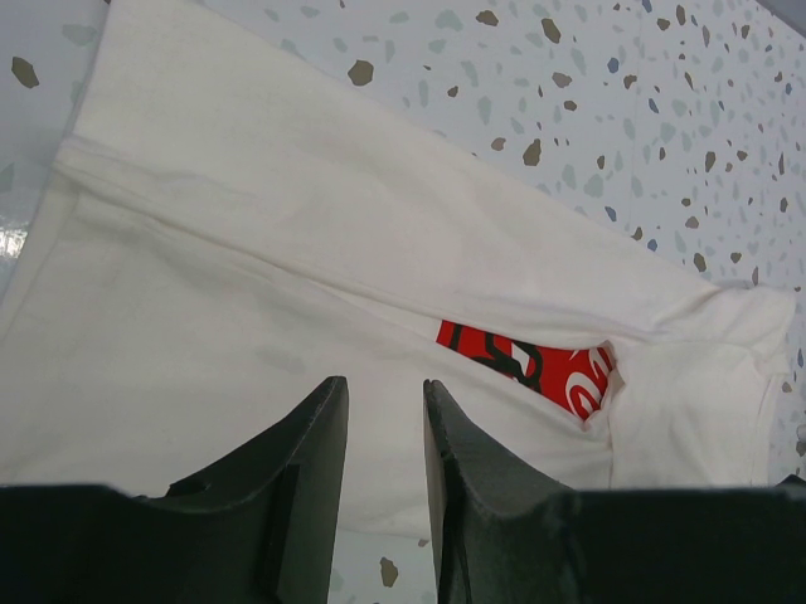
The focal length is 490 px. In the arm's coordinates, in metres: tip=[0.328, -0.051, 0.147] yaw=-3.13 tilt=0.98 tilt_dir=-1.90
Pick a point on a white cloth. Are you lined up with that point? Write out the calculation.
White cloth: at (249, 235)
Going straight down, the gripper lands at: (279, 363)
Gap right in the picture ≈ -0.018 m
Gap up in the picture ≈ 0.069 m
Picture right, in the arm's axes = (cos(yaw), sin(yaw)) = (cos(-3.13), sin(-3.13)) = (-1.000, -0.012)
Picture up, in the arm's axes = (-sin(yaw), cos(yaw)) = (0.012, -1.000)
Move = gap right × picture right + gap up × picture up = -0.018 × (-1.000, -0.012) + 0.069 × (0.012, -1.000) = (0.019, -0.069) m
New position = tip + move = (0.328, -0.051) + (0.019, -0.069) = (0.347, -0.120) m
Length of the move = √(0.019² + (-0.069)²) = 0.072 m
Lined up (within 0.02 m)? 0.072 ≥ 0.02, so no
